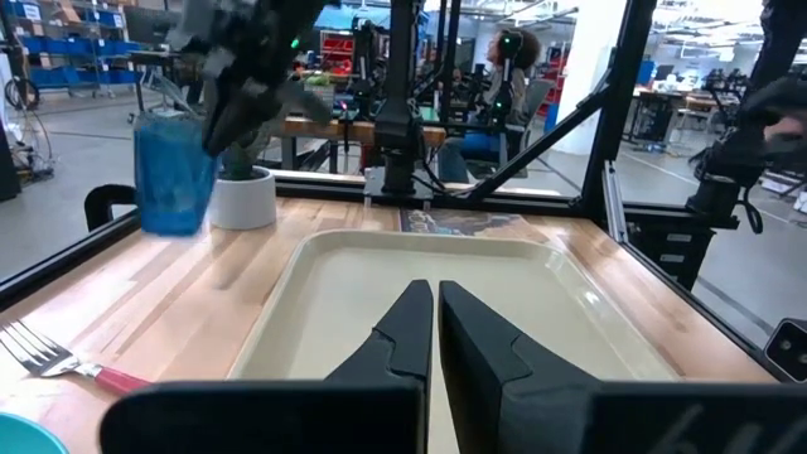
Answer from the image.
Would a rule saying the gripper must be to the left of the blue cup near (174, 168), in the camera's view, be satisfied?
no
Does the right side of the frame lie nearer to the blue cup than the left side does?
no
